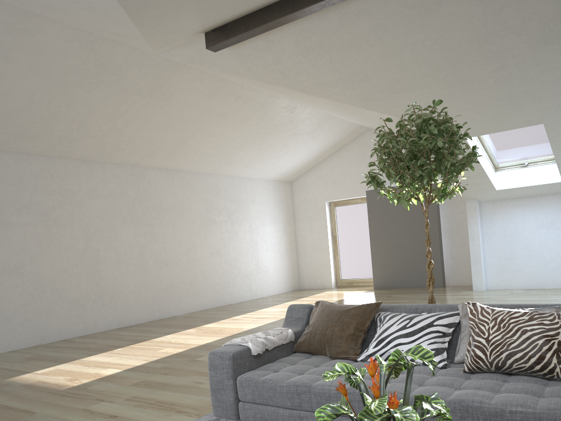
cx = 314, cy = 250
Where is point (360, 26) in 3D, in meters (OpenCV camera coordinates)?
(0.50, -2.45, 5.31)

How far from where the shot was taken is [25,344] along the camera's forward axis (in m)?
6.87

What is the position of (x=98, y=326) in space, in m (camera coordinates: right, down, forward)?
(-3.47, 1.22, 7.83)

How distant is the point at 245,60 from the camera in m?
6.09

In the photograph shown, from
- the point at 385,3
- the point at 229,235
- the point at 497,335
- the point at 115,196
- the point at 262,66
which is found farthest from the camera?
the point at 229,235

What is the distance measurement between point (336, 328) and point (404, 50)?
3876 mm

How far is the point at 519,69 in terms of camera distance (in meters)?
5.64

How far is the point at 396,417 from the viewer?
1.19m

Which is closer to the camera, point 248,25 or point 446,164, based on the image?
point 446,164

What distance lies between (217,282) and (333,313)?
24.0 ft

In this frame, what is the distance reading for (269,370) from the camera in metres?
2.83

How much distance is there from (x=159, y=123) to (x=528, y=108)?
17.7 feet

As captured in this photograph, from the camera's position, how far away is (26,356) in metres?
6.19

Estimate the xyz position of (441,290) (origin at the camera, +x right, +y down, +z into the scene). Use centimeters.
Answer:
(251, 79, 961)

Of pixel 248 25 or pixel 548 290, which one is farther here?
pixel 548 290

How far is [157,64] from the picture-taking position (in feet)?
20.9

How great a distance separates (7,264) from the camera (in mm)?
6745

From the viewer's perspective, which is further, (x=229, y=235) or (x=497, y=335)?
(x=229, y=235)

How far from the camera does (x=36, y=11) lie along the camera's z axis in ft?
15.5

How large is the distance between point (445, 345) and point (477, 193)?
6.73 metres

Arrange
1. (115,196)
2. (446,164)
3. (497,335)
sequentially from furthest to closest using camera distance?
1. (115,196)
2. (446,164)
3. (497,335)

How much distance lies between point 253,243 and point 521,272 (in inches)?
224

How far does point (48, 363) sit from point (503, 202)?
7652mm
